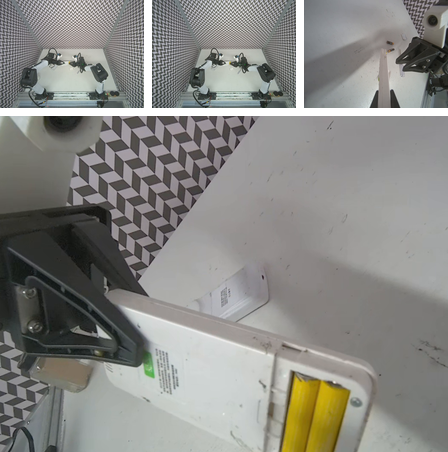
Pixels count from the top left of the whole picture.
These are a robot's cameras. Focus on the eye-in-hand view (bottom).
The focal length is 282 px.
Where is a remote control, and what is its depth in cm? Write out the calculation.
Location: (215, 382)
Opposite edges: (144, 357), (364, 427)
Apparent size = sqrt((364 - 144)**2 + (427 - 357)**2) = 231 px
Real size ~ 10.0 cm
Depth = focal length * real size / apparent size = 282 * 10.0 / 231 = 12.2 cm
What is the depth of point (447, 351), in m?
0.163
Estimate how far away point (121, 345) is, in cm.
14.2
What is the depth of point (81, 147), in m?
0.136
